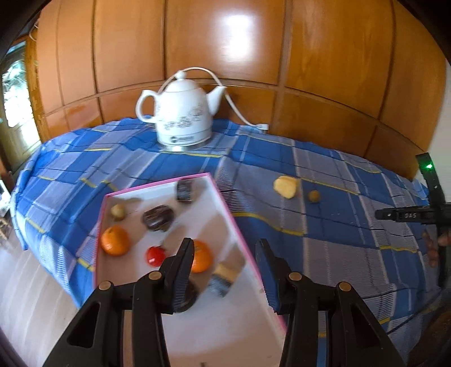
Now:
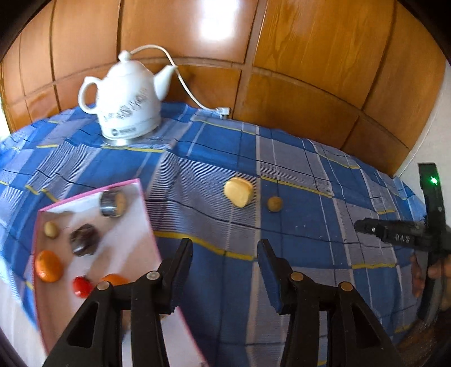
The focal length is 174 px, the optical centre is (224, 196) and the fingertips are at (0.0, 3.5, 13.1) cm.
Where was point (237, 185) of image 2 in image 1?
[286, 181]
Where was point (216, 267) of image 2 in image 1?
[276, 240]
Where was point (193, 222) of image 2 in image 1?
[256, 205]
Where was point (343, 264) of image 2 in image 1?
[372, 245]
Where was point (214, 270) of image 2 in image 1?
[275, 242]
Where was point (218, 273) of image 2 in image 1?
[277, 244]
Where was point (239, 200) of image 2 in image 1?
[287, 193]
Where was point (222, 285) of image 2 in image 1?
[282, 252]
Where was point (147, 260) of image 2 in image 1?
[222, 234]
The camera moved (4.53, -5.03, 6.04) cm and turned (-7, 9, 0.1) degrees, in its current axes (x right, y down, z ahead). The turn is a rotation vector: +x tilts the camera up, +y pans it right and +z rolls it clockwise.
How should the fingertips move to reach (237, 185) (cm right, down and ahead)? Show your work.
Match in image 1: (286, 181)
Lens distortion: small
Corrected for the turn = (286, 181) rotated by (7, -9, -0.1) degrees = (257, 160)
Shift in y = 160 - 185 = -25 px
Pixels from centre = 160 - 196 = -36 px
Depth = (focal length * move down - pixels from centre * move ahead) / shift = (174 * (-5.03) - (-36) * 6.04) / (-25) = (-875.22 - (-217.44)) / (-25) = -657.78 / (-25) = 26.3 cm
Right of the camera = (x - centre x) * depth / focal length = (237 - 224) * 26.3 / 174 = 2.0 cm
Down from the camera = (y - centre y) * depth / focal length = (185 - 196) * 26.3 / 174 = -1.7 cm
From the fingertips = (right, down, depth) - fingertips = (2.0, -1.7, 26.3) - (0.0, 3.5, 13.1) = (2.0, -5.2, 13.2) cm
Is that point where the fingertips would close? no
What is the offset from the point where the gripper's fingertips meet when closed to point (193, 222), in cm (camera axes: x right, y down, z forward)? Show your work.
Match in image 1: (256, 205)
Lens distortion: small
Corrected for the turn = (256, 205) rotated by (7, -9, -0.1) degrees = (228, 184)
Shift in y = 184 - 222 = -38 px
Pixels from centre = 184 - 196 = -12 px
Depth = (focal length * move down - pixels from centre * move ahead) / shift = (174 * (-5.03) - (-12) * 6.04) / (-38) = (-875.22 - (-72.48)) / (-38) = -802.74 / (-38) = 21.1 cm
Right of the camera = (x - centre x) * depth / focal length = (193 - 224) * 21.1 / 174 = -3.8 cm
Down from the camera = (y - centre y) * depth / focal length = (222 - 196) * 21.1 / 174 = 3.2 cm
From the fingertips = (right, down, depth) - fingertips = (-3.8, 3.2, 21.1) - (0.0, 3.5, 13.1) = (-3.8, -0.3, 8.0) cm
Is that point where the fingertips would close? no
